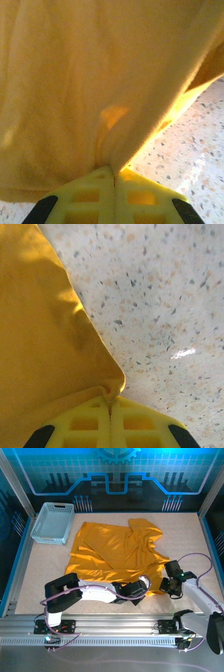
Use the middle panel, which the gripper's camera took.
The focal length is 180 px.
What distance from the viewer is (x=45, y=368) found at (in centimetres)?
11.2

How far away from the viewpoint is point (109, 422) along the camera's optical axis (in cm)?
6.4

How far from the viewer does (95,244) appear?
3.80 inches

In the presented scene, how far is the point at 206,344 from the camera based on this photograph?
4.12 inches

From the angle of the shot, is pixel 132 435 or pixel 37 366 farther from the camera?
pixel 37 366

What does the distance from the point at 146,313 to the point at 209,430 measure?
0.088 m

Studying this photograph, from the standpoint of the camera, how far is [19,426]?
122 millimetres

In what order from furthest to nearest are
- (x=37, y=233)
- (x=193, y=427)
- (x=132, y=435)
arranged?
(x=193, y=427) > (x=37, y=233) > (x=132, y=435)

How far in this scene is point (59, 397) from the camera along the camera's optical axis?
116 mm

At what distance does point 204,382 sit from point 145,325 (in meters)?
0.050

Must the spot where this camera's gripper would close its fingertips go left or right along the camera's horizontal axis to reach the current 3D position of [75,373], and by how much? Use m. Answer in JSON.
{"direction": "left", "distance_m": 0.022}

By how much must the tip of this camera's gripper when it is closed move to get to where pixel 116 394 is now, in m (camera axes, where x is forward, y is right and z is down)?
(0.005, 0.003, -0.004)

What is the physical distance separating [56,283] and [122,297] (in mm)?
38

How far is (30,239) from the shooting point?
0.097 m

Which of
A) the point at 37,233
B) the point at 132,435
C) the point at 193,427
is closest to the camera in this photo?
the point at 132,435

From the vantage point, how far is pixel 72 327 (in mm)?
107

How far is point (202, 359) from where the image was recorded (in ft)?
0.351

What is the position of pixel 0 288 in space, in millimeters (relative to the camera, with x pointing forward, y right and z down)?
(104, -65, -27)

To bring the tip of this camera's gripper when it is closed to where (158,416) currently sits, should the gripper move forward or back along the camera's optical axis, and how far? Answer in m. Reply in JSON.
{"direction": "back", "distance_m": 0.024}

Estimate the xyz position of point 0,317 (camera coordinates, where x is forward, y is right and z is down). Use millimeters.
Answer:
(108, -67, -11)

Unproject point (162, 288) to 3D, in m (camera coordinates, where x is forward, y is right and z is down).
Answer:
(0.099, 0.027, -0.025)

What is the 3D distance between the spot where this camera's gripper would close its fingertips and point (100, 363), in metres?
0.027

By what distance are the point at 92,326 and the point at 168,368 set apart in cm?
5.2

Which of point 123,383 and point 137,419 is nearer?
point 137,419

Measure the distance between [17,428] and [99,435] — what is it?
95mm

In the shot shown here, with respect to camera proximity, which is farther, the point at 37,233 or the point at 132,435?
the point at 37,233

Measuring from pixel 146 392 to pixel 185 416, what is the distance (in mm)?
30
